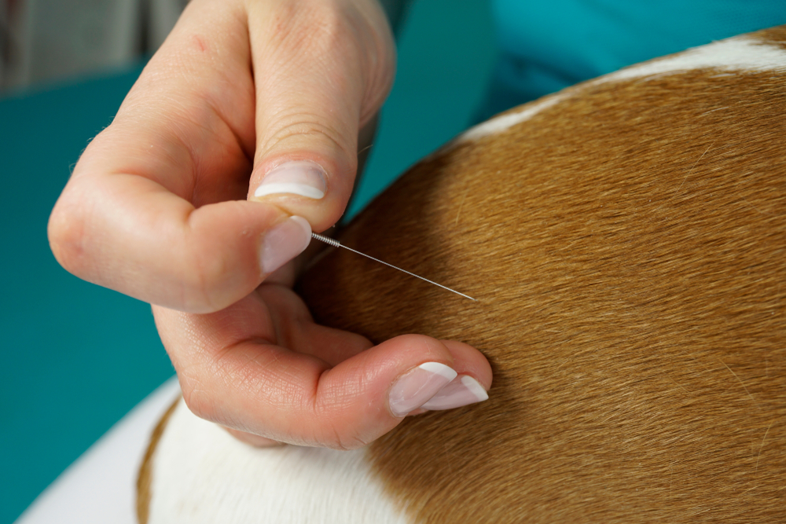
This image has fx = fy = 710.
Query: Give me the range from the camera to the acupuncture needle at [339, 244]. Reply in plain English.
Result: I'd estimate 122 millimetres.
